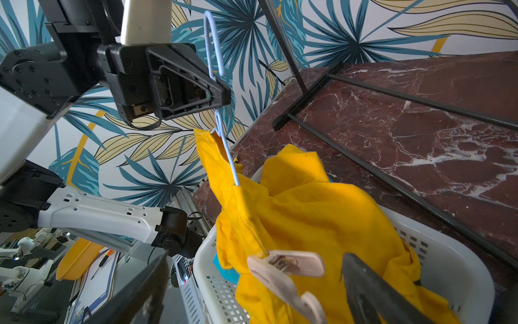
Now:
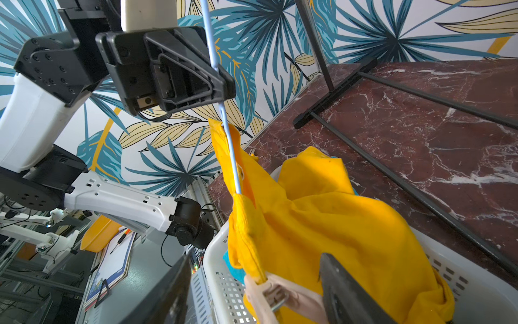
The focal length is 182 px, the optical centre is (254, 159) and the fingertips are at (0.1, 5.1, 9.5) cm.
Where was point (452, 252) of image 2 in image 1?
[417, 223]
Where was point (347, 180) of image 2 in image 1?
[322, 170]
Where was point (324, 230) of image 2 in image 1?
[306, 219]
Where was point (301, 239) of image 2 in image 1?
[285, 228]
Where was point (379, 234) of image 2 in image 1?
[352, 214]
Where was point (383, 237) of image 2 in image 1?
[356, 216]
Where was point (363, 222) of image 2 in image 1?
[339, 205]
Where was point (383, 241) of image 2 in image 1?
[356, 219]
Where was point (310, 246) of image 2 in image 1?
[294, 236]
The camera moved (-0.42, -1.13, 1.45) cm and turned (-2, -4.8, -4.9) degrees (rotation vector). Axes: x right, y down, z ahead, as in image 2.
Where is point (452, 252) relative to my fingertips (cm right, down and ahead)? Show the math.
In image 1: (417, 223)
Lens distortion: small
Corrected for the turn = (417, 223) rotated by (2, 4.8, 4.9) degrees = (438, 236)
Shift in y = 236 − 252 = -16 px
Pixels from centre = 236 − 159 = 77 px
Depth = (focal length × move down − pixels from centre × move ahead) / shift = (182 × (-1.13) − 77 × 1.45) / (-16) = (-205.66 − 111.65) / (-16) = -317.31 / (-16) = 19.8 cm
Right of the camera ≈ 21.6 cm
Down from the camera ≈ 9.5 cm
Offset = (right, down, depth) − fingertips = (21.6, 9.5, 19.8) − (0.1, 5.1, 9.5) = (21.5, 4.4, 10.3) cm
Between the fingers? no
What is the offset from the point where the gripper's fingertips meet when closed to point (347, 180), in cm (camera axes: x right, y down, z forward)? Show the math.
In image 1: (322, 170)
Lens distortion: small
Corrected for the turn = (322, 170) rotated by (2, 4.8, 4.9) degrees = (339, 171)
Shift in y = 171 − 180 = -9 px, too small to triangulate
Estimated depth ≈ 26.8 cm
Right of the camera ≈ 13.7 cm
Down from the camera ≈ 2.8 cm
Offset = (right, down, depth) − fingertips = (13.7, 2.8, 26.8) − (0.1, 5.1, 9.5) = (13.6, -2.3, 17.3) cm
Between the fingers? no
